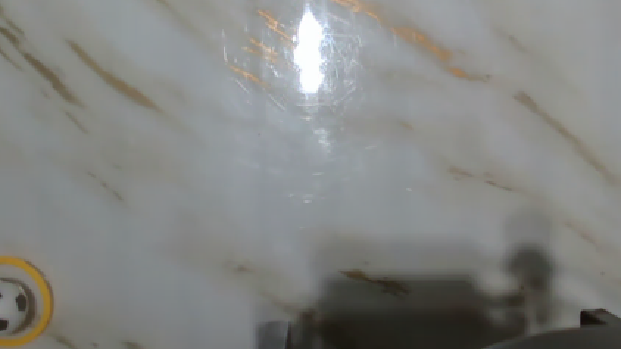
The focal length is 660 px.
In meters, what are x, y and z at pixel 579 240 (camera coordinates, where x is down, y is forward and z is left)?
(0.043, 0.429, -0.173)

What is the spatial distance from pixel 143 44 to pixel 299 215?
5.84 inches

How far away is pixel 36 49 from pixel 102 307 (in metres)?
0.171

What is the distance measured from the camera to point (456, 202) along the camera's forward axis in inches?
16.85

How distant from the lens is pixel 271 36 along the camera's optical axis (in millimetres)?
426

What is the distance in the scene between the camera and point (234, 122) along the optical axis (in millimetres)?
428

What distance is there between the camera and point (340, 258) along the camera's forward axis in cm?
43.0

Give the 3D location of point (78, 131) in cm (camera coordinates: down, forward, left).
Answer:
(-2.7, 42.9, 14.9)

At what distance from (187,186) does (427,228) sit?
157mm

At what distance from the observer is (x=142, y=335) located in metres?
0.433

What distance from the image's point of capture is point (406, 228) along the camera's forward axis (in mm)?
429

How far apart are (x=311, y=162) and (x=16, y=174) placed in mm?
189

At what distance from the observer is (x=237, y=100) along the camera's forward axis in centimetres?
42.7

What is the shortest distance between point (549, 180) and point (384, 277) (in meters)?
0.123

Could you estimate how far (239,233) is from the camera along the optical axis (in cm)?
43.0

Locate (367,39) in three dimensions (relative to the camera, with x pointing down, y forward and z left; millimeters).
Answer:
(-87, 425, -36)

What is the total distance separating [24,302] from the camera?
1.360 ft

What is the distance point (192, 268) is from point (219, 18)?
162 millimetres
